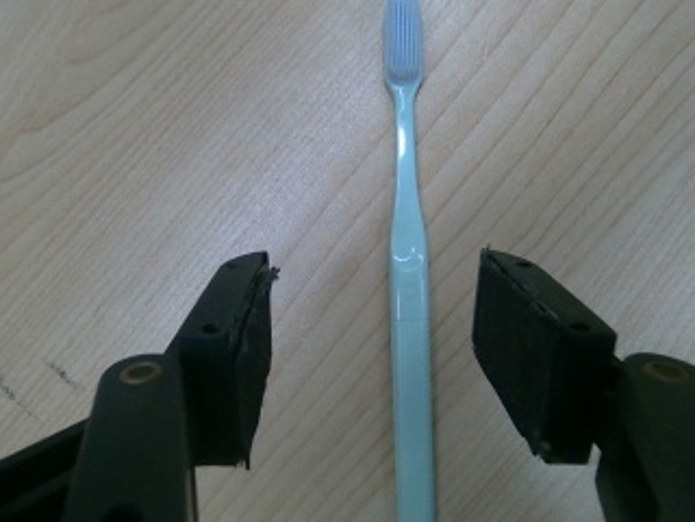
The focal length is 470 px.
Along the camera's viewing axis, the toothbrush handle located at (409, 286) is 155 millimeters out.
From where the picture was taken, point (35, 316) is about 169 millimeters away.
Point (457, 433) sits 162 millimeters from the camera.
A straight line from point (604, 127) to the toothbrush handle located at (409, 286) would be 79 millimeters long.
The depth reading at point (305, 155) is 158 millimeters.
